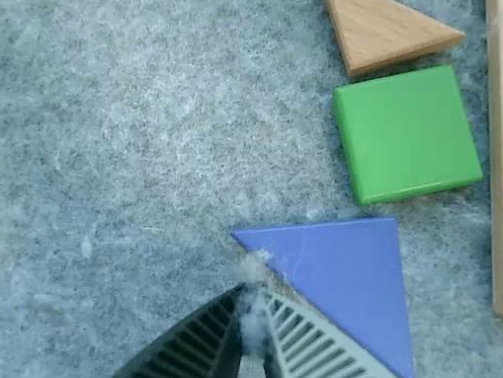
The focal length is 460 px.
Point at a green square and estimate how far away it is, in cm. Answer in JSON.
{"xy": [406, 133], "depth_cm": 13.0}
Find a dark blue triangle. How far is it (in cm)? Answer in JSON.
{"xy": [343, 277], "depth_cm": 12.7}
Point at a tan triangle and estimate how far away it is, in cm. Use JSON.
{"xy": [384, 27], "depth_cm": 13.4}
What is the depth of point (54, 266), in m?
0.144
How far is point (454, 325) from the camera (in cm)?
13.1
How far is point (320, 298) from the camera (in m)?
0.126
